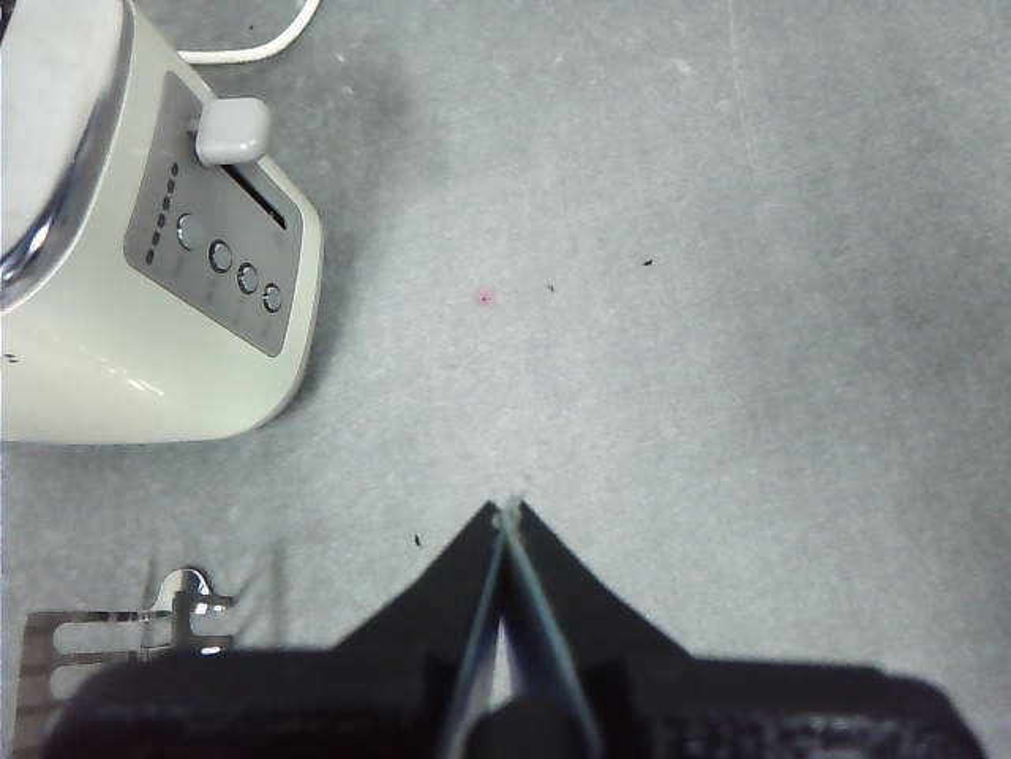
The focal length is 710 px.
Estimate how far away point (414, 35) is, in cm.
45.3
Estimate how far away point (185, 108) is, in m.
0.279
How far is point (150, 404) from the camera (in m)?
0.309
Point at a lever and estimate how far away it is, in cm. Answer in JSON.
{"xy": [231, 132], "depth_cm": 27.7}
